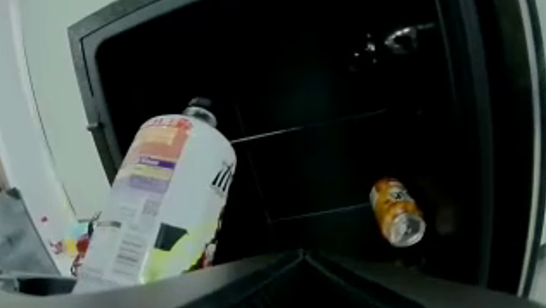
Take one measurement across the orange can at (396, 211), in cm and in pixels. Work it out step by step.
Actual size ≈ 6.1 cm
Edge pixels: (377, 221), (416, 202)
Apparent size = sqrt((416 - 377)^2 + (221 - 202)^2) = 43 px
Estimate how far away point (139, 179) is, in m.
0.148
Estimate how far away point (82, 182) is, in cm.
110.0
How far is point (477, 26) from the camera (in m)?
0.147
